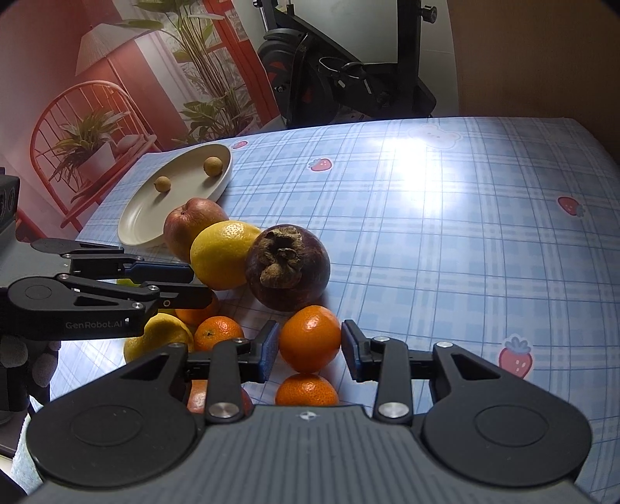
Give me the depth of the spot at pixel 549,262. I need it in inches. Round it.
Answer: about 6 in
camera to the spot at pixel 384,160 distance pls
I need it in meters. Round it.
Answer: about 0.29 m
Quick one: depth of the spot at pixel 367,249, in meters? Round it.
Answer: about 0.23 m
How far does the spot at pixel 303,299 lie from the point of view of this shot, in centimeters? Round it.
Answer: about 19 cm
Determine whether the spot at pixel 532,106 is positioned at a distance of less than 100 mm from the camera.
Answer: nope
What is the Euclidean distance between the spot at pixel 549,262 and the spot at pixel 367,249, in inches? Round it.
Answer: about 6 in
